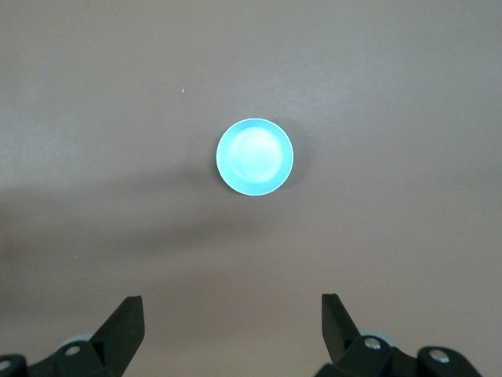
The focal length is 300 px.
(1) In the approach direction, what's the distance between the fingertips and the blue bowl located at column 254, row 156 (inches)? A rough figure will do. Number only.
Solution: 14
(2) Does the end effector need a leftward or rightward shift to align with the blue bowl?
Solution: right
